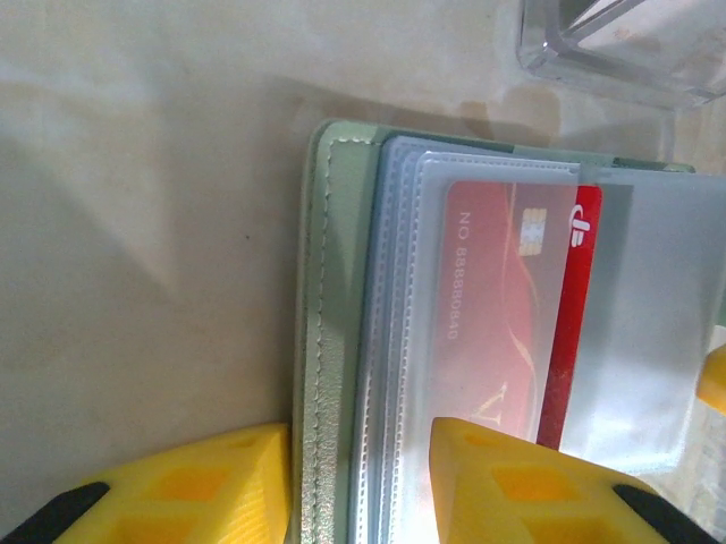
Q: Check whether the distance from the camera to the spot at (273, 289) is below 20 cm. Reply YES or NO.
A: YES
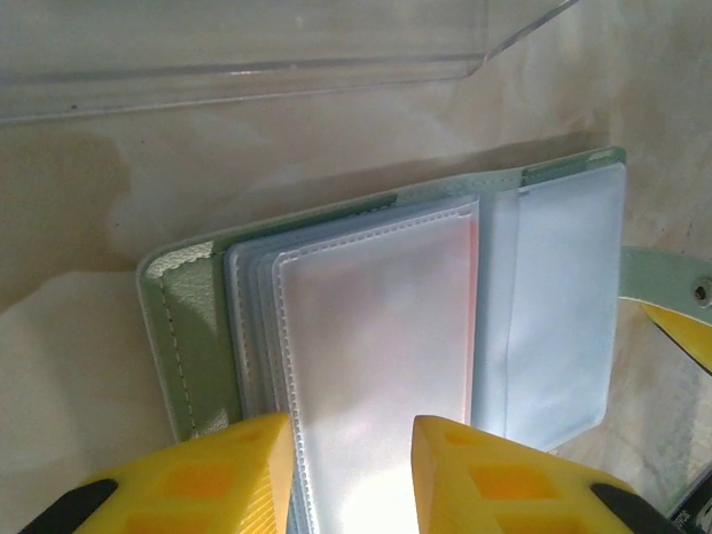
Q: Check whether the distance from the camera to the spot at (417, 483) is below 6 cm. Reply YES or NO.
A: NO
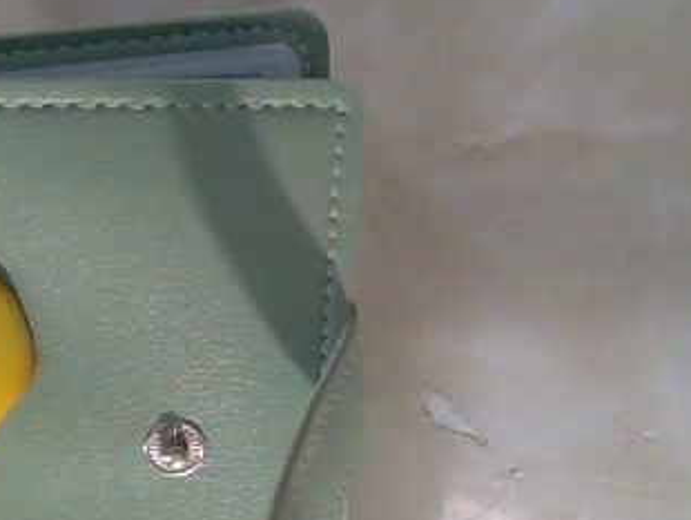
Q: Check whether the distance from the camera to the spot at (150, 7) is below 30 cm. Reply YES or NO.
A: YES
